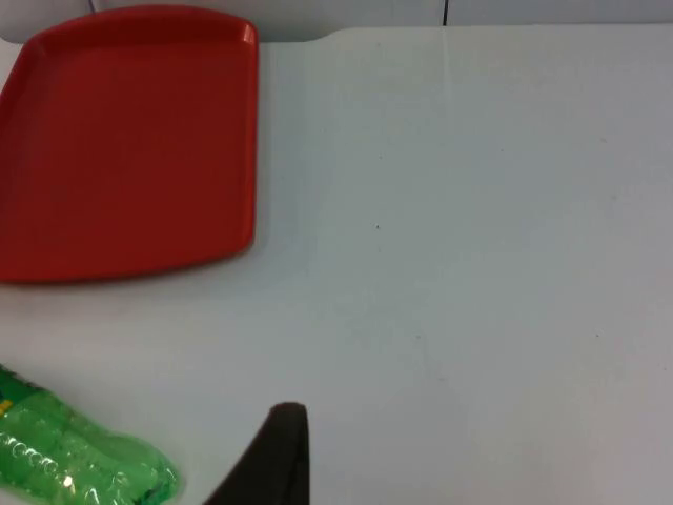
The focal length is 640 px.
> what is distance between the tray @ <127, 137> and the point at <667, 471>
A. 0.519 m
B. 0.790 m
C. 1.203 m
A
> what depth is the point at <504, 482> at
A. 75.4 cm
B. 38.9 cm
B
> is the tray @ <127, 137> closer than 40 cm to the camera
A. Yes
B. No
B
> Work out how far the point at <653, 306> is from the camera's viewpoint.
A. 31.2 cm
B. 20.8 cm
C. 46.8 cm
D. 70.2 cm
C
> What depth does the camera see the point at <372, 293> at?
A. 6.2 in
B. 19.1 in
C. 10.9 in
B
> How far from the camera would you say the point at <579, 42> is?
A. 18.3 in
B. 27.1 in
B
